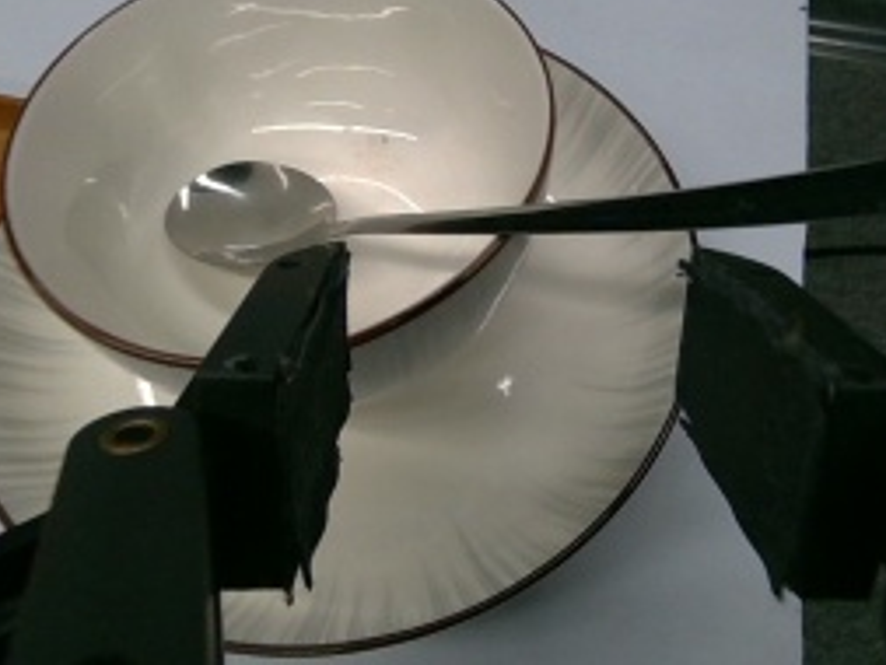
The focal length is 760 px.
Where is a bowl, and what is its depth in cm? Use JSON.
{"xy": [323, 61], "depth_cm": 20.1}
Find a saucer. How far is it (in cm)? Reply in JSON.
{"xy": [509, 421], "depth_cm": 18.7}
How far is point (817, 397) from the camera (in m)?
0.068
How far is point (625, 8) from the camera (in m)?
0.287
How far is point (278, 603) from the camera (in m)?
0.151
